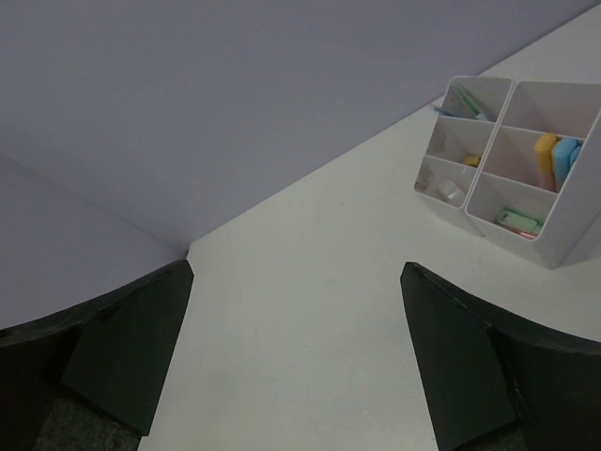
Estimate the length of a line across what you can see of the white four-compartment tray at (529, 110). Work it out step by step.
Actual size ≈ 18.6 cm
Opposite edges: (505, 248), (515, 85)
Size in the image = sqrt((515 - 505)^2 + (248 - 85)^2) = 163 px
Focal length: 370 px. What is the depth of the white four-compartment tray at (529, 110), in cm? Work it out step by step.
Depth = focal length * actual size / size in the image = 370 * 18.6 / 163 = 42.2 cm
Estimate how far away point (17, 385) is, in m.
0.062
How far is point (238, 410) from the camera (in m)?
0.622
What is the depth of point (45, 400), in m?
0.069
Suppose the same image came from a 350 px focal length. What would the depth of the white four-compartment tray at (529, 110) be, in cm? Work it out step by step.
Depth = focal length * actual size / size in the image = 350 * 18.6 / 163 = 39.9 cm
